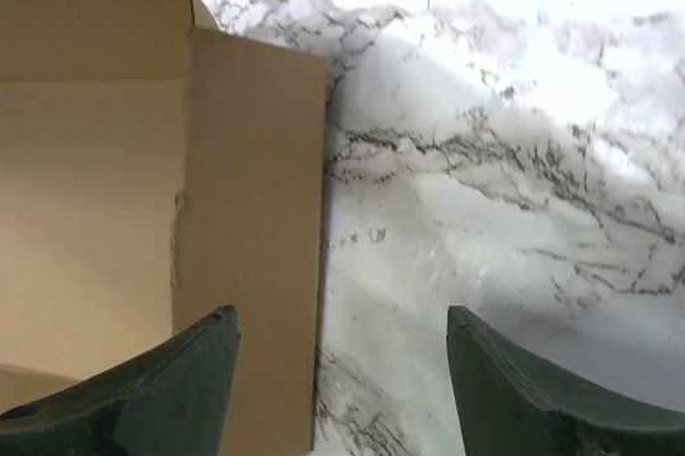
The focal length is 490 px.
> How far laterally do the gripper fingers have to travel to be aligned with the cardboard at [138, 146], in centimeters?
My estimate is 11.4 cm left.
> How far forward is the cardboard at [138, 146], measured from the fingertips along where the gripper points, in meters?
Around 0.137 m to go.
